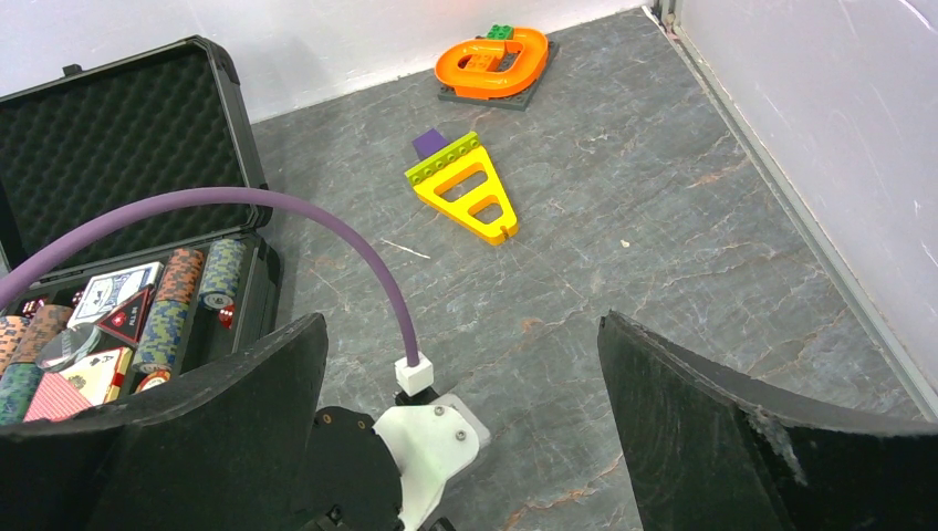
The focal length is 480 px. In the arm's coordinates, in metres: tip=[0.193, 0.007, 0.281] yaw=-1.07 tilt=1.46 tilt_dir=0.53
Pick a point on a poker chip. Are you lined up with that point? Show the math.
Poker chip: pixel (226, 251)
Spot straight below the gripper: (551, 473)
Gap right in the picture: about -0.311 m
Gap up in the picture: about 0.218 m
Picture right, in the arm's axes = (cos(yaw), sin(yaw)) = (cos(-1.07), sin(-1.07)) = (0.480, -0.877)
Picture up, in the arm's axes = (-sin(yaw), cos(yaw)) = (0.877, 0.480)
Move = gap right * picture right + gap up * picture up = -0.311 * (0.480, -0.877) + 0.218 * (0.877, 0.480) = (0.042, 0.377) m
Target = tip + move = (0.193, 0.007) + (0.042, 0.377) = (0.235, 0.384) m
Distance to move = sqrt(0.042^2 + 0.377^2) = 0.379 m
Lined up (within 0.02 m)? 0.379 >= 0.02, so no
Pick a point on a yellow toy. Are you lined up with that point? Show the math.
Yellow toy: pixel (460, 159)
Spot straight below the gripper: (551, 473)
Gap right in the picture: about -0.069 m
Gap up in the picture: about 0.340 m
Picture right, in the arm's axes = (cos(yaw), sin(yaw)) = (cos(-1.07), sin(-1.07)) = (0.480, -0.877)
Picture up, in the arm's axes = (-sin(yaw), cos(yaw)) = (0.877, 0.480)
Move = gap right * picture right + gap up * picture up = -0.069 * (0.480, -0.877) + 0.340 * (0.877, 0.480) = (0.265, 0.224) m
Target = tip + move = (0.193, 0.007) + (0.265, 0.224) = (0.458, 0.231) m
Distance to move = sqrt(0.265^2 + 0.224^2) = 0.347 m
Lined up (within 0.02 m)? 0.347 >= 0.02, so no
